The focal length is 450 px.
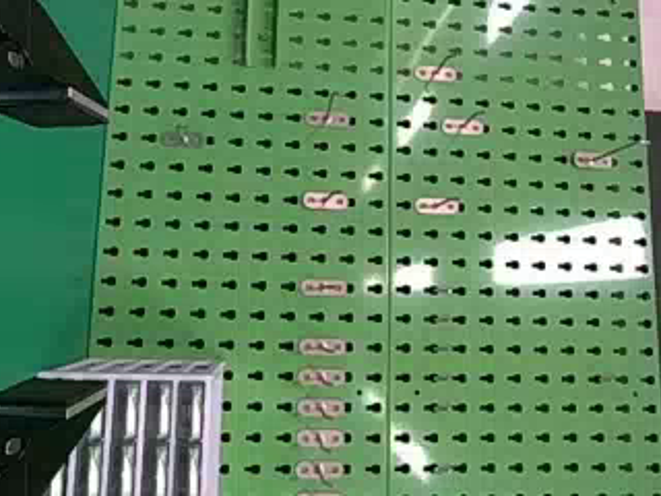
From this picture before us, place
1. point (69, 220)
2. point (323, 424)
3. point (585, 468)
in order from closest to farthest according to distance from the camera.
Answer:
point (69, 220) < point (323, 424) < point (585, 468)

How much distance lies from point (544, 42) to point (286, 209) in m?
0.596

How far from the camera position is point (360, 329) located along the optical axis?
0.764m

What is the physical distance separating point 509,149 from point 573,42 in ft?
0.853

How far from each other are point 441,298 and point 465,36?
0.498 metres

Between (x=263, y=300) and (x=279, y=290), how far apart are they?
0.108ft

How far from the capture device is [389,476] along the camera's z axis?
742 mm

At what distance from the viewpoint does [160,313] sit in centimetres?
72.9

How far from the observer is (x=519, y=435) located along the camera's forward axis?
784mm

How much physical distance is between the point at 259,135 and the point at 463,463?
665 mm

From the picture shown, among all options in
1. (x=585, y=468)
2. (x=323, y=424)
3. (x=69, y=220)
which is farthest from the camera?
(x=585, y=468)

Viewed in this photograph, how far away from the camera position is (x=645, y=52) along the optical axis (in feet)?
3.574

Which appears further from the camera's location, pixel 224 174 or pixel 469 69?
pixel 469 69

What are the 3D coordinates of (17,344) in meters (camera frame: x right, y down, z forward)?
(-0.371, 0.114, 0.503)

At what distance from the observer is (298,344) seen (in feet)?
2.453

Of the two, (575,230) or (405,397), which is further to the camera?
(575,230)

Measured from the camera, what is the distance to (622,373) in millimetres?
816

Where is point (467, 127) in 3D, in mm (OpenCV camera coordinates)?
(251, -222, 834)

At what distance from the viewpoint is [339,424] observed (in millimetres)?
741

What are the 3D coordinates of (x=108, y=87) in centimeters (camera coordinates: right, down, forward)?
(-38.3, -27.6, 74.5)

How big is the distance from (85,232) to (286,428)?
451 millimetres

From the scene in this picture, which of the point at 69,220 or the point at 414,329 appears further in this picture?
the point at 414,329

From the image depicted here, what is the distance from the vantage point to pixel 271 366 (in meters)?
0.738
